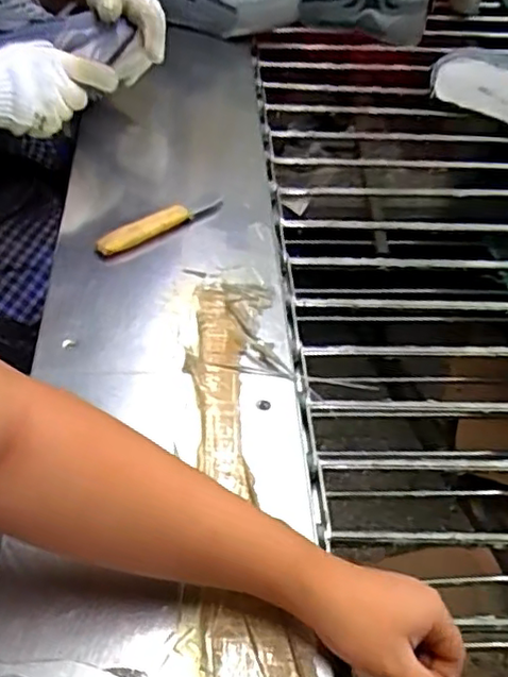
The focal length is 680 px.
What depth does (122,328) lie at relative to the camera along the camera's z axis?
0.648 metres

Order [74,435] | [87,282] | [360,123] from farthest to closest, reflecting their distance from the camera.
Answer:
1. [360,123]
2. [87,282]
3. [74,435]

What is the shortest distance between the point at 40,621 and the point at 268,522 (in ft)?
0.571

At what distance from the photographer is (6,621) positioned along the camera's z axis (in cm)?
44.8

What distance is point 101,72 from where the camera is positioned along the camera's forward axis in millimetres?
794

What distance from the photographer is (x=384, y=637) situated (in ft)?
1.359

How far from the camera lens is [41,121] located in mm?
776

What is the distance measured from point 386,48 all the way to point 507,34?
215mm

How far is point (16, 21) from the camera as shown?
2.803 feet

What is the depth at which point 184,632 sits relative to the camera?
45.0 cm

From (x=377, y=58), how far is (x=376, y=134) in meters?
0.193

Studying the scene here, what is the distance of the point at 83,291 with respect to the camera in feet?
2.253

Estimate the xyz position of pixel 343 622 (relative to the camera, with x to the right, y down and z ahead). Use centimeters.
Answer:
(5.7, 17.8, 41.9)

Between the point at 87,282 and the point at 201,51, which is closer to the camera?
the point at 87,282

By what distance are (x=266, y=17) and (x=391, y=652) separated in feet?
3.023

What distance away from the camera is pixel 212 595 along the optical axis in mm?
474

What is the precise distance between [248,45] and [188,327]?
0.624m

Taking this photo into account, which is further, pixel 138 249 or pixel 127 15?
pixel 127 15

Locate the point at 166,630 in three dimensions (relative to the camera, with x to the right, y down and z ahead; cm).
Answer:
(-6.0, 20.1, 45.2)

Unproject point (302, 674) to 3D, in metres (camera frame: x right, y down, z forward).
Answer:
(0.032, 0.222, 0.435)

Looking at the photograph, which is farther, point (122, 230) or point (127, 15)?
point (127, 15)

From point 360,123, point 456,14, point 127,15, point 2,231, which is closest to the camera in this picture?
point 127,15

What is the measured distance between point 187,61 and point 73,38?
319mm
